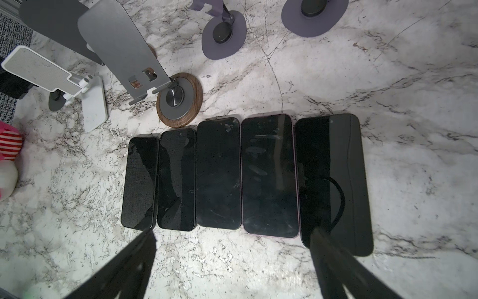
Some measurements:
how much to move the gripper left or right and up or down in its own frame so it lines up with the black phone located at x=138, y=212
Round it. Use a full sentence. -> The alignment correction needed for the black phone located at x=138, y=212 in the tool frame is 15 cm left and 14 cm down.
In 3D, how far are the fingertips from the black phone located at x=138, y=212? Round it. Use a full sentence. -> The gap from the gripper tips to the black phone located at x=138, y=212 is around 25 cm.
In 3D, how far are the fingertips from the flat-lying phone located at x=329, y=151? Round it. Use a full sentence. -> The gap from the gripper tips to the flat-lying phone located at x=329, y=151 is around 16 cm.
